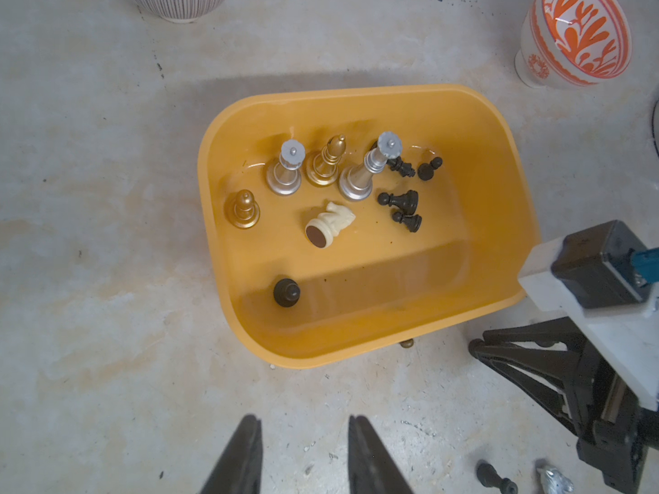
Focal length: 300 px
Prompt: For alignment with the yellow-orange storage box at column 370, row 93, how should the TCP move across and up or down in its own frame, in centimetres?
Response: right 5.4 cm, then up 8.3 cm

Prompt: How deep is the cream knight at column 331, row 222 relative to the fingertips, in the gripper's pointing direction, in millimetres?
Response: 166 mm

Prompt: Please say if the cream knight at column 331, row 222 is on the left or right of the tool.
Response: right

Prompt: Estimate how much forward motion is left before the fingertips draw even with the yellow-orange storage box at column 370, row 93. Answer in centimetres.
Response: 17.9 cm

